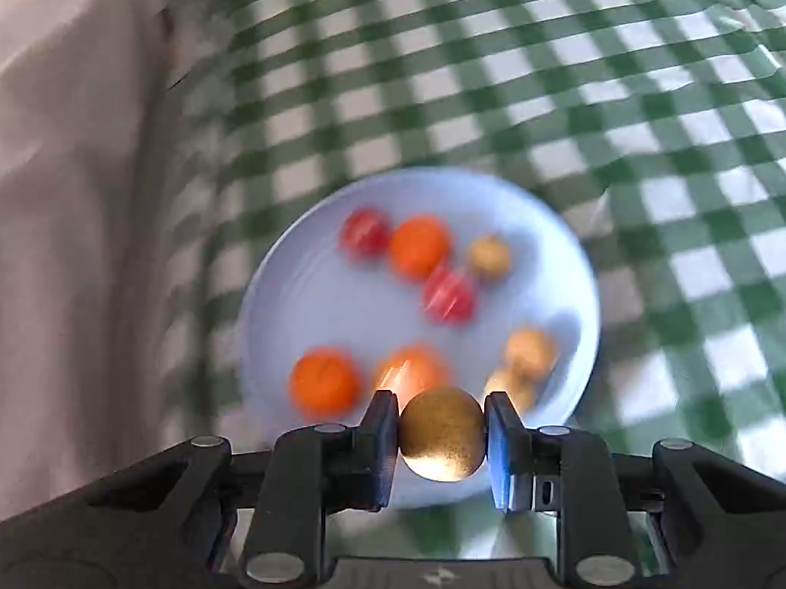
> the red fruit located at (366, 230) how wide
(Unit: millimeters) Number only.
30
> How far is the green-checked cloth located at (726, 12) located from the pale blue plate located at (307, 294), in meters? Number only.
0.432
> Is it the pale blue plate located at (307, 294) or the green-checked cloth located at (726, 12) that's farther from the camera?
green-checked cloth
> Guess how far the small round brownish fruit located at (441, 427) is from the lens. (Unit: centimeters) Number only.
13.0
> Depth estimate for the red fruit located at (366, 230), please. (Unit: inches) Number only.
12.8
